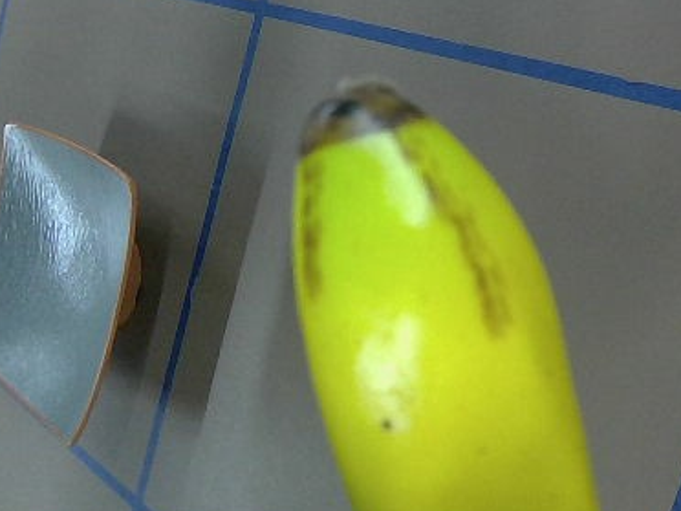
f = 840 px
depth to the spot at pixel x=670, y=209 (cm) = 40
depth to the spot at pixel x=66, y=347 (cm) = 67
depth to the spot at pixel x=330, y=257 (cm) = 12
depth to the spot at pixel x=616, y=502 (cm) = 42
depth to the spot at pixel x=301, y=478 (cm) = 58
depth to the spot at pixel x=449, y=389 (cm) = 12
